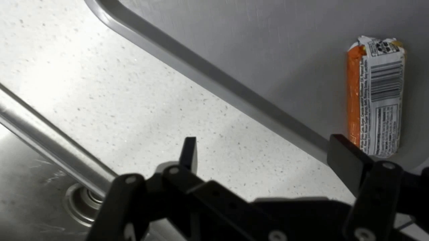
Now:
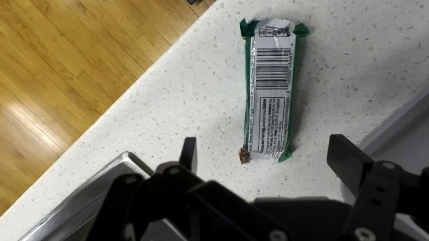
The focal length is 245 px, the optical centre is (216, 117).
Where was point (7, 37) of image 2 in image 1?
out of view
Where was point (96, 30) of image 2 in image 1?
out of view
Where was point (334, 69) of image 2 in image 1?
out of view
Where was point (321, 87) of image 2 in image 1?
out of view
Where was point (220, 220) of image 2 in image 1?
on the gripper
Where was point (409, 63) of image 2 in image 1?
out of view
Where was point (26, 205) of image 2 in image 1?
out of view
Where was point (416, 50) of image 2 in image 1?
out of view
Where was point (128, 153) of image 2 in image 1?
out of view
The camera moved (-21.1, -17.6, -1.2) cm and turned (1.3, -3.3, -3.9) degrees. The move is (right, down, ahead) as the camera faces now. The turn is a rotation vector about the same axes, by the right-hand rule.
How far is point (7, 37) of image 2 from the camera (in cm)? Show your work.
In image 1: out of view, so can't triangulate
Estimated depth ≈ 116.2 cm
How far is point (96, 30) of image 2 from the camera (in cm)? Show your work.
In image 1: out of view, so can't triangulate
Estimated depth ≈ 109.9 cm
